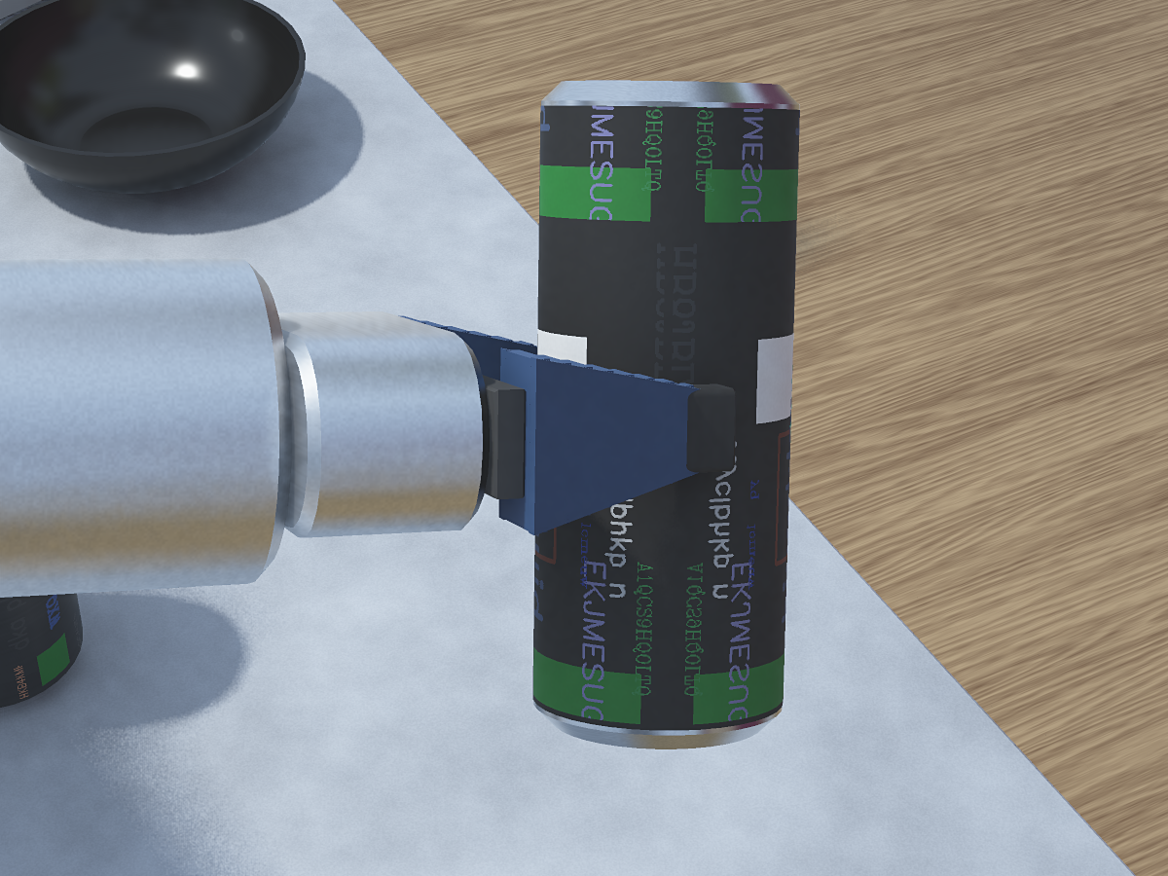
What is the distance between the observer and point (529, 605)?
34.00 inches

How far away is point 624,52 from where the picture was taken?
2.75 m

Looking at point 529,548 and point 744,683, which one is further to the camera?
point 529,548

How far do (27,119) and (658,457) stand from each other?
73.6 centimetres

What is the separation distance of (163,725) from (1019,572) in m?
1.36

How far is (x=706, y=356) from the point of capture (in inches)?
17.57

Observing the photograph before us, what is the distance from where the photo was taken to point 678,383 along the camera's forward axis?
43.9 centimetres

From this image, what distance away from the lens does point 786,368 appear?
46.2cm

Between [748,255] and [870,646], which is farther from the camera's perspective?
[870,646]

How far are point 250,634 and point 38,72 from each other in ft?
1.28

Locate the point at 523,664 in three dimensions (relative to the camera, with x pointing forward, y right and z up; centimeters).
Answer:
(84.0, -2.3, -8.4)

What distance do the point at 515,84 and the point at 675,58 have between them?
20.2 cm

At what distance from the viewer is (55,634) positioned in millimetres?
809

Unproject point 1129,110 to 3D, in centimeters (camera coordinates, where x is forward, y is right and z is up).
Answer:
(267.1, 64.2, 38.6)

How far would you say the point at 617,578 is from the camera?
45.3 cm

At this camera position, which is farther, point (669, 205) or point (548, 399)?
point (669, 205)

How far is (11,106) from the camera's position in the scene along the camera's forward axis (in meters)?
1.09
